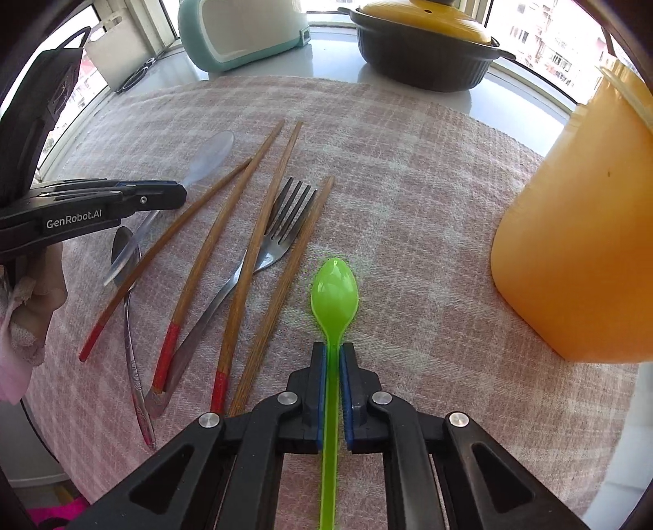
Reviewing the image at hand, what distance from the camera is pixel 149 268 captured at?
14.7 centimetres

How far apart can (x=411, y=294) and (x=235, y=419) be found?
0.347 ft

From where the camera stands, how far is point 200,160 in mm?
171

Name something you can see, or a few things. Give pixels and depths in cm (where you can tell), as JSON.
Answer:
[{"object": "steel spoon", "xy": [128, 330], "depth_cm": 13.5}, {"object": "orange plastic holder", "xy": [571, 245]}, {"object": "green plastic spoon", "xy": [335, 292], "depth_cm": 12.6}, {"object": "steel fork", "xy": [282, 228], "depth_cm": 14.6}]

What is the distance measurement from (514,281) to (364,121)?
161mm

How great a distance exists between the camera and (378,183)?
153mm

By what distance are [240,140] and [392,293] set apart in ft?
0.554

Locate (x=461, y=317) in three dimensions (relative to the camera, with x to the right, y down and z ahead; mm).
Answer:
(75, 19, 127)

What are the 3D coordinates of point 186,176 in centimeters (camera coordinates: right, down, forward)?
(-11.6, -8.7, 16.7)

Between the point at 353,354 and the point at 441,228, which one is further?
the point at 441,228

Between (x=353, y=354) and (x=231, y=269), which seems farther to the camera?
(x=231, y=269)

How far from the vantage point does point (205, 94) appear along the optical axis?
8.13 inches

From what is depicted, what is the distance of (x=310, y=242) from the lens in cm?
14.4

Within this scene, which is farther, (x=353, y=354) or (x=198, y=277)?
(x=198, y=277)

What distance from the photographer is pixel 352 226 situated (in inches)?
5.73

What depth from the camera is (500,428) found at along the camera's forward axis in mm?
106

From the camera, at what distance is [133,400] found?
121mm

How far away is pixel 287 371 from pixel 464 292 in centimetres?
10.9
